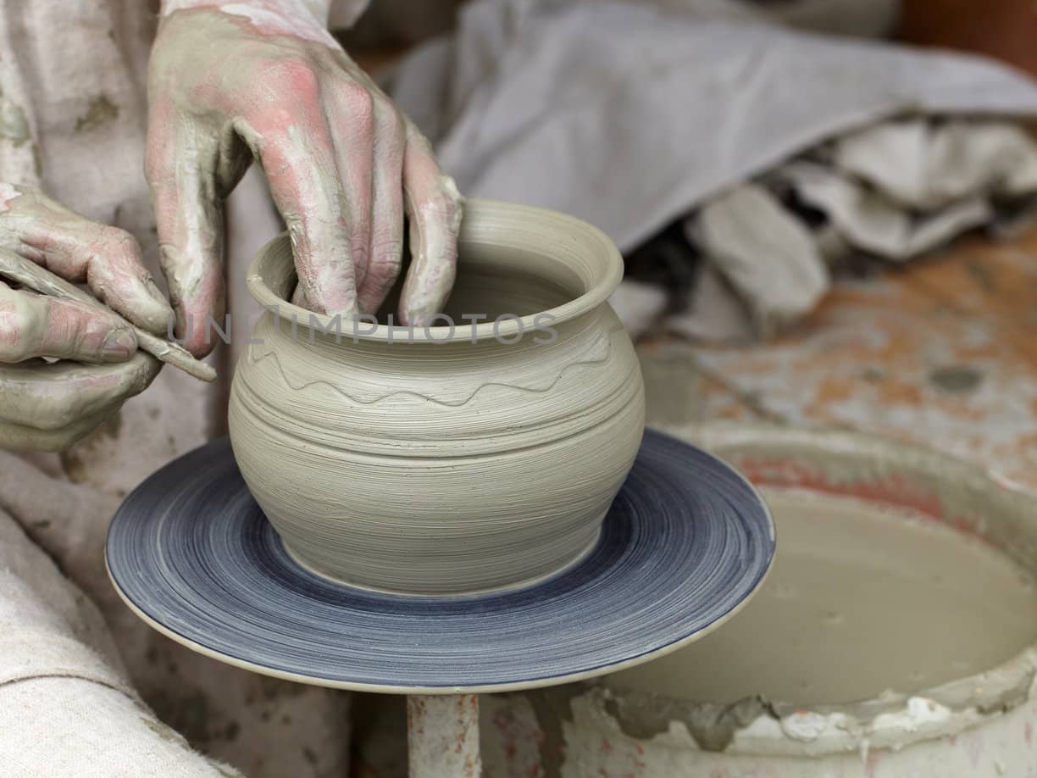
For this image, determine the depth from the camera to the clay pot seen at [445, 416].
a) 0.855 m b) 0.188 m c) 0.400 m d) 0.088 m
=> a
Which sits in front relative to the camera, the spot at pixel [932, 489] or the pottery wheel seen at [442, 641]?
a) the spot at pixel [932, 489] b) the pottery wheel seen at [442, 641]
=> b
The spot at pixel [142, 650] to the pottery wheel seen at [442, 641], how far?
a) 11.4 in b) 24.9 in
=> a
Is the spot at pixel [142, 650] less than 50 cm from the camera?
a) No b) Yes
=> a
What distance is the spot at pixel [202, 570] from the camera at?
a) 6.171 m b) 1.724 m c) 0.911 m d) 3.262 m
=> c
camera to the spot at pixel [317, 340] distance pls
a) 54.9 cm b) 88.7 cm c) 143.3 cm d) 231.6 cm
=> b
